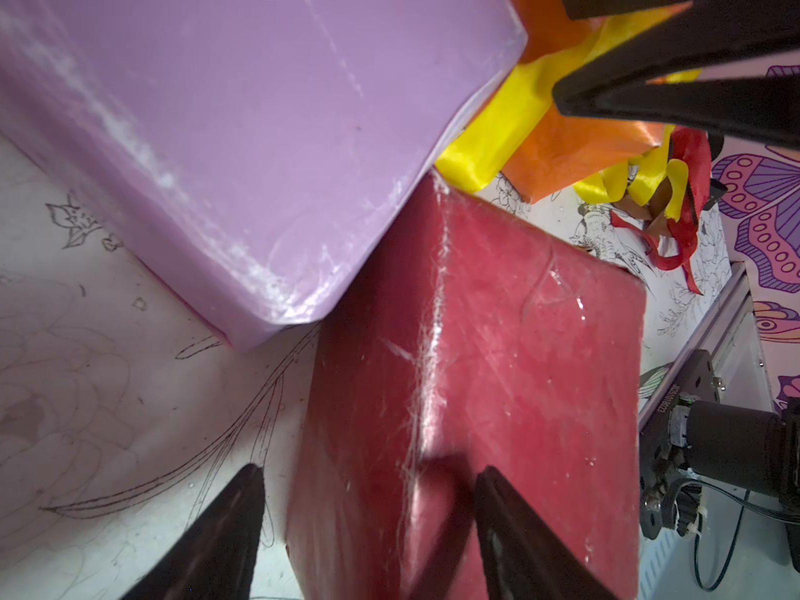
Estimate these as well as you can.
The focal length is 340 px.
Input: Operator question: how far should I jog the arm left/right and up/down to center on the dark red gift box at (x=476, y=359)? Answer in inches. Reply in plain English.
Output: Pointing the fingers straight at the dark red gift box at (x=476, y=359) calls for a shift of 1.2 inches to the right and 1.1 inches up.
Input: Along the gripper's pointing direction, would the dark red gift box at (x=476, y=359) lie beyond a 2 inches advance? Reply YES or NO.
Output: NO
